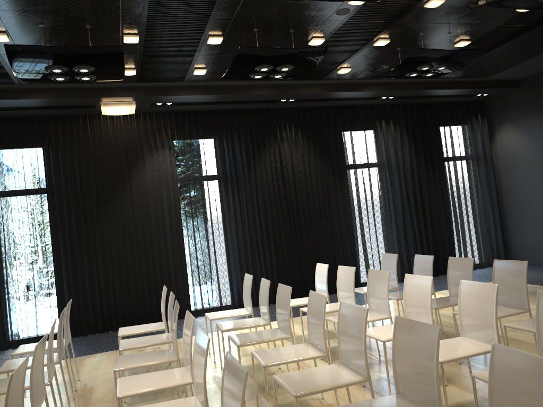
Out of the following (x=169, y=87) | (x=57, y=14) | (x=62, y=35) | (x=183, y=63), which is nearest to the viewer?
(x=57, y=14)

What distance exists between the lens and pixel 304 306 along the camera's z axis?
7.81 meters

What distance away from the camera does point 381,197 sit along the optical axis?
8902 mm

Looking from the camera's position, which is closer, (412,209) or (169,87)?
(169,87)

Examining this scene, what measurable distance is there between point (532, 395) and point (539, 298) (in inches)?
52.0

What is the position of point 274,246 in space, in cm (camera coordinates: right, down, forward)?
(5, 74, 818)

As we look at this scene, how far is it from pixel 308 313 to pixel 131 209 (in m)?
4.59

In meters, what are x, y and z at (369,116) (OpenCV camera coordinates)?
(1.87, -1.66, 8.99)

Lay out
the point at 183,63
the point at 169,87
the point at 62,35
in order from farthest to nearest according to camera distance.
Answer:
the point at 169,87
the point at 183,63
the point at 62,35

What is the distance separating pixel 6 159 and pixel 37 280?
1.88m

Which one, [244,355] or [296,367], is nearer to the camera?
[296,367]

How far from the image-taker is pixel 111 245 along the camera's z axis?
24.6 feet

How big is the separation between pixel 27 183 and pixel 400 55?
19.3ft

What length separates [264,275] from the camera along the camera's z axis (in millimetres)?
8093

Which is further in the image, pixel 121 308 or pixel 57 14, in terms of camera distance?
pixel 121 308

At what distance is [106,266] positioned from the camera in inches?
288

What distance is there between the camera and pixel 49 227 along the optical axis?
285 inches

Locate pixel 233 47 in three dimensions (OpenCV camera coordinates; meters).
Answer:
(-0.48, -1.95, 5.89)

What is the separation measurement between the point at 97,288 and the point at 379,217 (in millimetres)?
5130

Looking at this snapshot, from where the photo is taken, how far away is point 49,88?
662 cm

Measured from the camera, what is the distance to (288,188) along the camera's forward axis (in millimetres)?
8374

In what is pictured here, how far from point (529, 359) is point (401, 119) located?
315 inches

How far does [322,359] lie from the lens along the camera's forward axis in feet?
15.7
